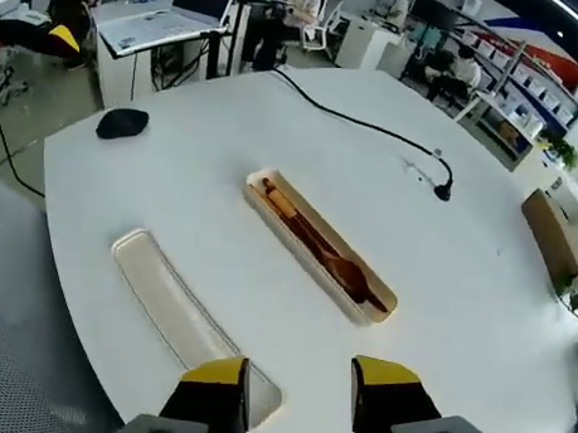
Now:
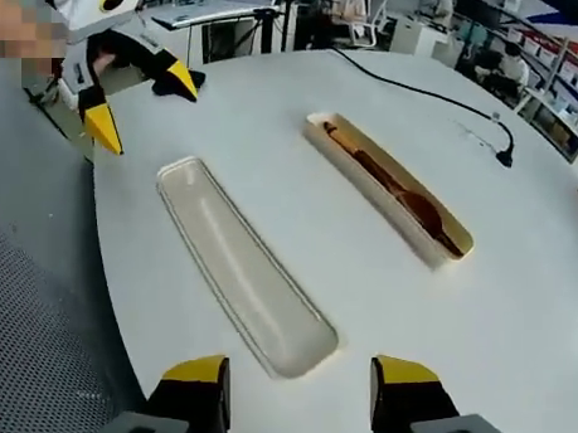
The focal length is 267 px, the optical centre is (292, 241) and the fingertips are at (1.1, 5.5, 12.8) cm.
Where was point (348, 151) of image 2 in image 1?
[283, 217]
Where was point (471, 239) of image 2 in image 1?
[396, 299]
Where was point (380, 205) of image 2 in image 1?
[313, 273]
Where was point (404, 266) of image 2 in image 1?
[335, 328]
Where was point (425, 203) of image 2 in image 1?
[354, 268]
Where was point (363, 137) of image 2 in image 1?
[300, 199]
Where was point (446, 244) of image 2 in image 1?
[373, 303]
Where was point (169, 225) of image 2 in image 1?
[130, 303]
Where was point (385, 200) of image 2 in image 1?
[316, 269]
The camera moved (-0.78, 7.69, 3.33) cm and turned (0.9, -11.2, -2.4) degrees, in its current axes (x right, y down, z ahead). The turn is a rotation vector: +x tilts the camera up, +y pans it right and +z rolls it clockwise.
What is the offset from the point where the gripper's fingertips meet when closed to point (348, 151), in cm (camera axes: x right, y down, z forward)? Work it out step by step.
Same point in image 1: (283, 217)
Lens distortion: small
Corrected for the turn = (283, 217) rotated by (-0.9, 11.2, 2.4) degrees = (336, 222)
Disparity in y = 222 - 151 = 71 px
Pixels from centre = 222 - 241 = -19 px
Depth = (focal length × move down - pixels from centre × move ahead) / disparity = (267 × 7.69 - (-19) × 3.33) / 71 = (2053.23 - (-63.27)) / 71 = 2116.5 / 71 = 29.8 cm
Right of the camera ≈ 6.5 cm
Down from the camera ≈ -10.6 cm
From the fingertips = (right, down, depth) - fingertips = (6.5, -10.6, 29.8) - (1.1, 5.5, 12.8) = (5.4, -16.1, 17.0) cm
If I closed now, would that point be between the fingertips? no
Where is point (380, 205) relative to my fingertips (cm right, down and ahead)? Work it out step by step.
Same point in image 1: (313, 273)
Lens distortion: small
Corrected for the turn = (313, 273) rotated by (-0.9, 11.2, 2.4) degrees = (366, 280)
Disparity in y = 280 - 205 = 75 px
Pixels from centre = 280 - 241 = 39 px
Depth = (focal length × move down - pixels from centre × move ahead) / disparity = (267 × 7.69 - 39 × 3.33) / 75 = (2053.23 - 129.87) / 75 = 1923.36 / 75 = 25.6 cm
Right of the camera ≈ 8.9 cm
Down from the camera ≈ -3.6 cm
From the fingertips = (right, down, depth) - fingertips = (8.9, -3.6, 25.6) - (1.1, 5.5, 12.8) = (7.8, -9.1, 12.8) cm
If I closed now, would that point be between the fingertips? no
